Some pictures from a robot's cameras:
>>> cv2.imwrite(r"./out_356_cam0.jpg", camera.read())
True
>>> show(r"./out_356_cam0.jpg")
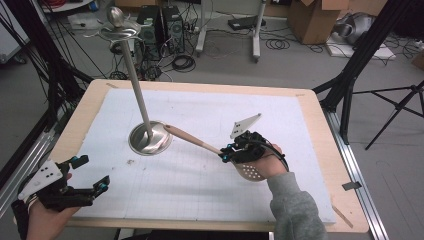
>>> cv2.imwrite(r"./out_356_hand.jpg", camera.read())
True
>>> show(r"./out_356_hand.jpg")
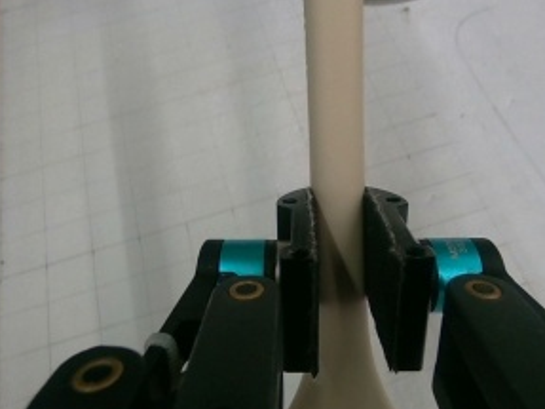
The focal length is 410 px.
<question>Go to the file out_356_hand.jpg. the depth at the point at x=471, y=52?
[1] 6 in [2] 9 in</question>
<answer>2</answer>
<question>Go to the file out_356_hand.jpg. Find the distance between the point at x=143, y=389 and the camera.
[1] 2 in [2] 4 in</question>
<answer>1</answer>
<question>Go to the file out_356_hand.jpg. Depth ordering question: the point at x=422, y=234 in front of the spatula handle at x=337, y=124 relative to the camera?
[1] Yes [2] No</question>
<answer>2</answer>
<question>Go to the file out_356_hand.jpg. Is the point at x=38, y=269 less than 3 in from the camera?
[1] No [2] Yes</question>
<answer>1</answer>
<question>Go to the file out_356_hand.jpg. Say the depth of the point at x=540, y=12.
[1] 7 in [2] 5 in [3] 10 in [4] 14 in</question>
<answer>3</answer>
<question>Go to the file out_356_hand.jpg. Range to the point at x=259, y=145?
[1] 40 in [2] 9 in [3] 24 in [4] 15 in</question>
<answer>2</answer>
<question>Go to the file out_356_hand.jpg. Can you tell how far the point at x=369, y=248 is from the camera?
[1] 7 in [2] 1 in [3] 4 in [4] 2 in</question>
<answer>3</answer>
